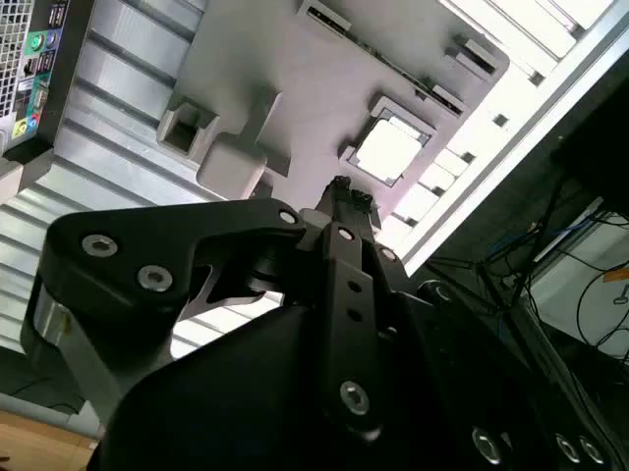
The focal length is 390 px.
### how far is it the surface at column 139, row 118 to the surface at column 476, row 272
Report lengths in centimetres.
~124.9cm

### which one closer to camera, the surface at column 203, row 37 or the surface at column 257, row 376?
the surface at column 257, row 376

### The surface at column 279, row 233 and the surface at column 280, row 60: which of them is farther from the lens?
the surface at column 280, row 60

### Measure how far the surface at column 280, row 60 and the surface at column 257, row 376 are from each other. Report lengths in centimetres.
~28.3cm

